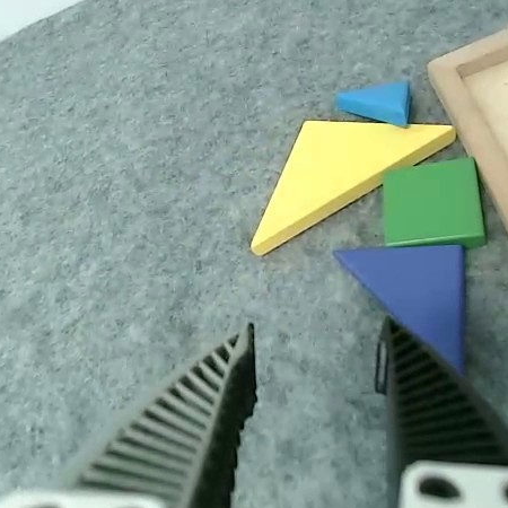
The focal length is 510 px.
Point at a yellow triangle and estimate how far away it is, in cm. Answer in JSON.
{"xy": [338, 161], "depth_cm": 20.6}
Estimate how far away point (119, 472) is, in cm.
8.0
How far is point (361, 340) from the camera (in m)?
0.172
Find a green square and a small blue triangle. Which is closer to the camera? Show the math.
Green square: at (432, 207), depth ≈ 17.9 cm
Small blue triangle: at (385, 102), depth ≈ 20.7 cm
Comparison: 17.9 < 20.7
Answer: green square
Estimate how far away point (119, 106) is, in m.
0.274
